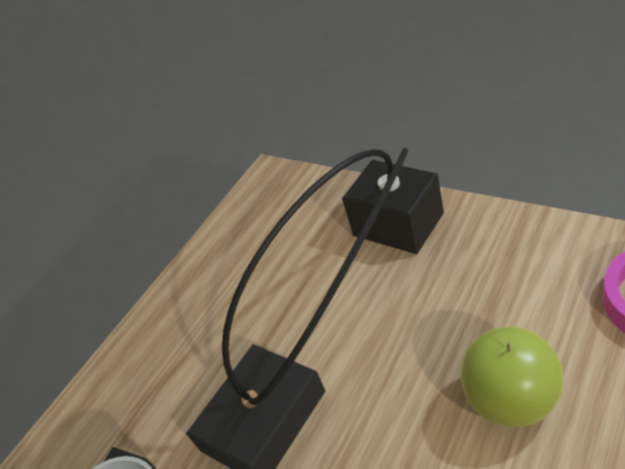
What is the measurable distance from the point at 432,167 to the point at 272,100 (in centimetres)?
68.6

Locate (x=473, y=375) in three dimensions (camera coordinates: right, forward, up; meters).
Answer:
(0.125, 0.507, -0.109)

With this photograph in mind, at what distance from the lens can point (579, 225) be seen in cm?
66.1

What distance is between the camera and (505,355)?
498mm

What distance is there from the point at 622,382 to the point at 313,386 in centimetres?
25.9

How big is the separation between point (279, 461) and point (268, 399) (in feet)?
0.172

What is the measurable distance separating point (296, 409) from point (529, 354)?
201 mm

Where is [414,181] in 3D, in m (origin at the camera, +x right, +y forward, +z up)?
(0.105, 0.677, 0.054)

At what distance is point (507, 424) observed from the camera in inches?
19.94

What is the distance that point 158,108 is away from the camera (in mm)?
2354

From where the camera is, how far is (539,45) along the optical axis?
2.038 m

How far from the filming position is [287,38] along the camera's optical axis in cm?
247.6

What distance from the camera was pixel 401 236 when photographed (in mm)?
680

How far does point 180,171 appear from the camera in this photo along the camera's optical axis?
205.1 centimetres

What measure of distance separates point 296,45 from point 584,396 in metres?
2.083

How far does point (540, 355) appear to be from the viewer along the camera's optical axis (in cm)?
49.7

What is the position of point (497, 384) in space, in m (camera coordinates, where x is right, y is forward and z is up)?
(0.139, 0.492, -0.113)

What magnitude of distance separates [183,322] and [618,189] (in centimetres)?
122.4
